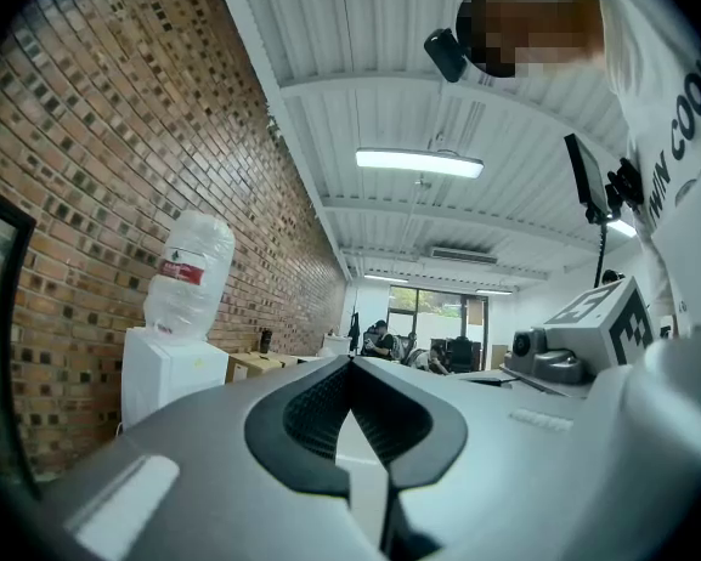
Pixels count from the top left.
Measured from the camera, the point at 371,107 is 4ft away.
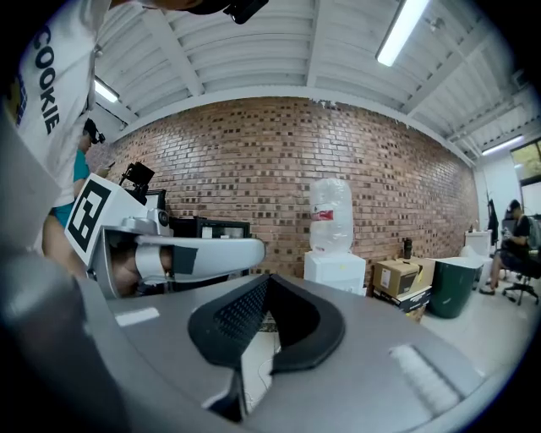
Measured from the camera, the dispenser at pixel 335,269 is 2ft away.
